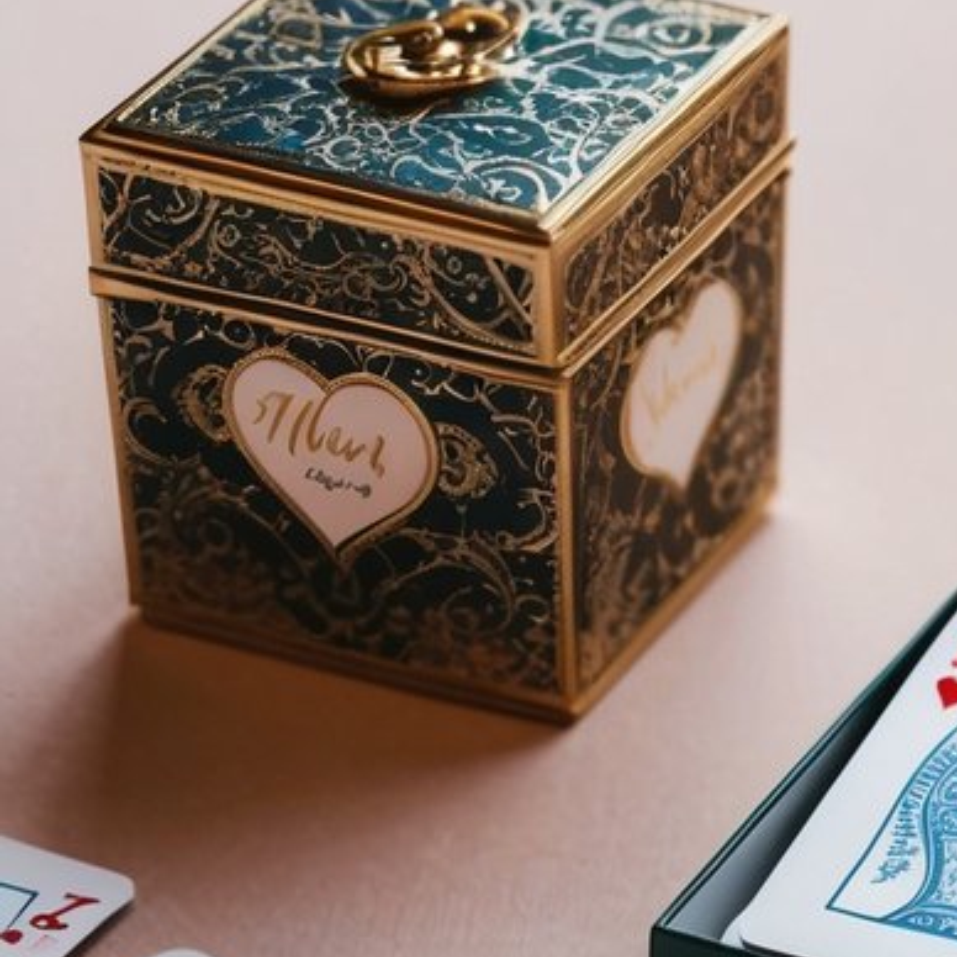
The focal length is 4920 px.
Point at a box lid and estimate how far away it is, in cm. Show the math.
Pixel: (445, 136)
Edge pixels: (92, 159), (780, 112)
Apparent size = √((780 - 92)² + (159 - 112)²) = 690 px
Actual size ≈ 9.3 cm
Depth = focal length × actual size / apparent size = 4920 × 9.3 / 690 = 66.3 cm
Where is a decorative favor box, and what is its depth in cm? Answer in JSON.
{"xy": [445, 316], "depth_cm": 65.2}
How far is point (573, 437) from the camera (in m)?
0.661
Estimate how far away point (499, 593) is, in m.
0.678
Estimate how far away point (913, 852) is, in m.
0.629
